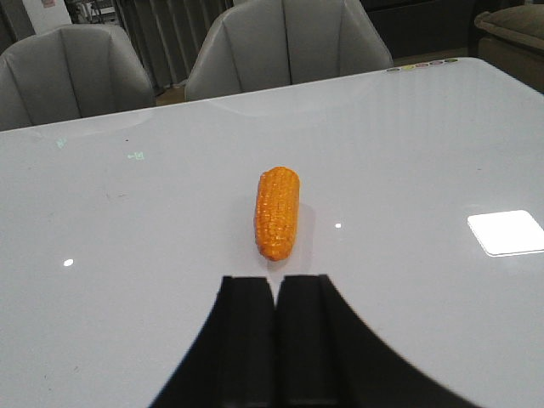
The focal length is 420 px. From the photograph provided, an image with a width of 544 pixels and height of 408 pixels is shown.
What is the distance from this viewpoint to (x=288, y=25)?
1001 mm

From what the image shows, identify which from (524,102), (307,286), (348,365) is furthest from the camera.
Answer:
(524,102)

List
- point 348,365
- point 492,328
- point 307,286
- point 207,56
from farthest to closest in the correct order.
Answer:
point 207,56
point 492,328
point 307,286
point 348,365

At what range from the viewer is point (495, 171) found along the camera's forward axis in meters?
0.464

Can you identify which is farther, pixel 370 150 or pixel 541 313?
pixel 370 150

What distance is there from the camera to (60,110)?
1.177m

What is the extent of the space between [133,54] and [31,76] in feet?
0.956

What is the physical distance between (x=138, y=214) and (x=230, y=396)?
1.511 feet

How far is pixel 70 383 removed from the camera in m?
0.314

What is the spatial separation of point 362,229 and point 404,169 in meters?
0.129

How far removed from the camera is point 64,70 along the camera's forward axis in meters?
1.165

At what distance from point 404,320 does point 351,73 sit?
724 millimetres

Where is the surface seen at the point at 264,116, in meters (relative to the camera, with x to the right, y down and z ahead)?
(-0.008, -0.137, 0.741)

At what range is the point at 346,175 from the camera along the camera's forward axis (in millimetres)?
512

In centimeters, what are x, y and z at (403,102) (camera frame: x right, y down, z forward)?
(22.0, -15.0, 69.0)

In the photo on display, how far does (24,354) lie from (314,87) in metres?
0.672

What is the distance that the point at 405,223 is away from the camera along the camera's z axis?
1.351 feet

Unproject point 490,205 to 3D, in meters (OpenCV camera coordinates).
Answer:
(0.216, 0.011, 0.413)

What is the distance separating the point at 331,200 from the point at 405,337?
0.196 m

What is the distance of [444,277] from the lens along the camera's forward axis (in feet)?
1.121

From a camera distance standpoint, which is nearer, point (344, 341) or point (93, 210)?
point (344, 341)

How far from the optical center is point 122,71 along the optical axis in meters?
1.092
